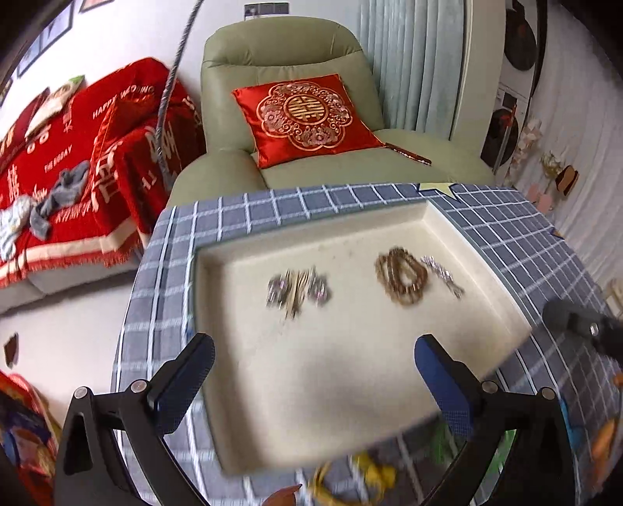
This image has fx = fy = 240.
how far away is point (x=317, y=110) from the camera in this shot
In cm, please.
The camera is 66.4 cm from point (x=317, y=110).
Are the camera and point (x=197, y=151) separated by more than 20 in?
yes
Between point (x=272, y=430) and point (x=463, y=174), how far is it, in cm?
I get 75.1 cm.
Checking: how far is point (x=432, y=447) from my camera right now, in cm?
Approximately 13.0 cm.
